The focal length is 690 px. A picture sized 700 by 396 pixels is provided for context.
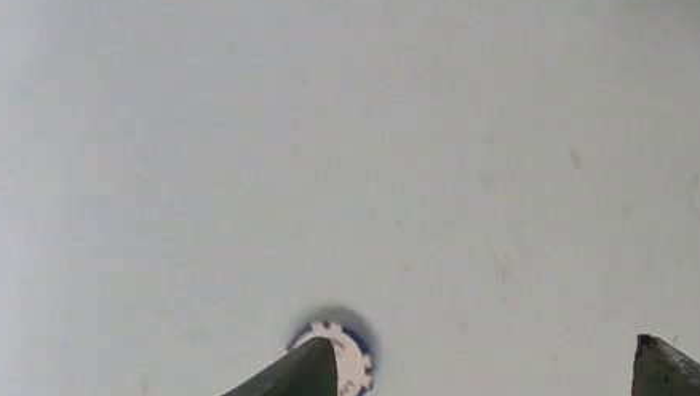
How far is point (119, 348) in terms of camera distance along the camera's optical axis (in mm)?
340

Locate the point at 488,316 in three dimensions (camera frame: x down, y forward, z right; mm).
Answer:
(50, 282, 58)

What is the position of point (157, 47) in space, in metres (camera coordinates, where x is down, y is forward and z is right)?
(-0.068, 0.349, -0.086)

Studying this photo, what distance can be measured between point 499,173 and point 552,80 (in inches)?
1.75

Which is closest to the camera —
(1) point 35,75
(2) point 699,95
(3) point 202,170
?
(2) point 699,95

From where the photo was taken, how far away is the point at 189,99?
0.34 m

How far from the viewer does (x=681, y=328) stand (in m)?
0.25

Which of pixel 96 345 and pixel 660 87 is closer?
pixel 660 87

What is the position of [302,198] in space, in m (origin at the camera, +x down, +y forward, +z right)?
(0.001, 0.316, -0.019)

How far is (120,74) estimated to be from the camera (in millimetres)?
354

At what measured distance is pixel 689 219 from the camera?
258 mm

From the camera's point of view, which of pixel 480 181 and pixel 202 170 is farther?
pixel 202 170

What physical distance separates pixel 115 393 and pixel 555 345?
0.20 m

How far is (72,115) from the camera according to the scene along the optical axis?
361 mm

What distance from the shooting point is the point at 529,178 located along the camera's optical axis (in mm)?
282

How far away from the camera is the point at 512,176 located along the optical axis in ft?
0.94

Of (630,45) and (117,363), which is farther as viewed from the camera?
(117,363)

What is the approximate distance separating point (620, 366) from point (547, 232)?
0.207 ft

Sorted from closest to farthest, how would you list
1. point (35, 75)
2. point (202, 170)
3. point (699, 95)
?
point (699, 95) < point (202, 170) < point (35, 75)

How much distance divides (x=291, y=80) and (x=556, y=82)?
11.8cm

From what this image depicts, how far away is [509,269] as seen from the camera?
0.28m

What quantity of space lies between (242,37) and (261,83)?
23 mm

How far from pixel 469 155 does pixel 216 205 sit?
118 mm
